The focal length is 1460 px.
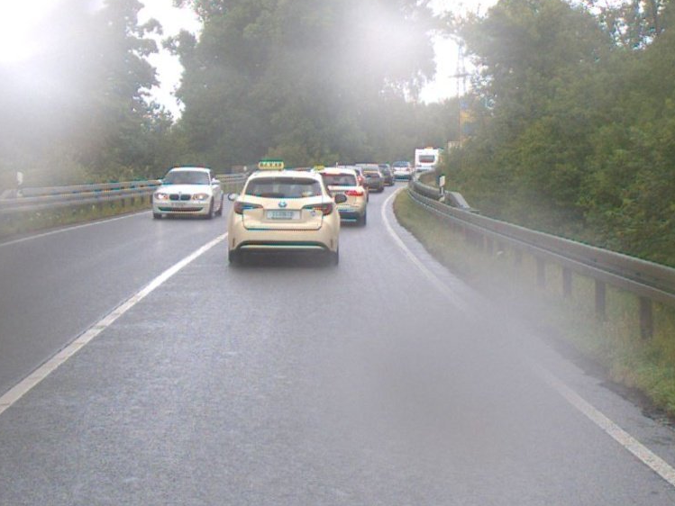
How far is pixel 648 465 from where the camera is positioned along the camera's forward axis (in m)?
7.76

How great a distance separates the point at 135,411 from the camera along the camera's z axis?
29.7 feet

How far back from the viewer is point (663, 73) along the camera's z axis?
23476 mm

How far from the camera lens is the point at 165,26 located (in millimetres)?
59801

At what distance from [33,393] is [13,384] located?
39 cm

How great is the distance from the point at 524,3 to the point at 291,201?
36070 mm

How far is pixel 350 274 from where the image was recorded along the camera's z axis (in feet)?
69.2

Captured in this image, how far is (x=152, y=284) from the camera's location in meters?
18.8

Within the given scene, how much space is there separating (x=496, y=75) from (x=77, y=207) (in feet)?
64.3

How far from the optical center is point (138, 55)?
59.1 meters

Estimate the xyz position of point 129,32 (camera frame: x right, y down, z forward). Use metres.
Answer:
(-8.67, -8.73, 60.07)

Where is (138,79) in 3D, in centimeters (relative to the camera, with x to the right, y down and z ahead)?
(-832, -692, 6040)

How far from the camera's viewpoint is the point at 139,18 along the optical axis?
59757 mm

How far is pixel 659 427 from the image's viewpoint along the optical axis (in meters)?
8.97

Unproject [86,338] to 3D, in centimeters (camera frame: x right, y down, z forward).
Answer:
(-223, 72, 1294)
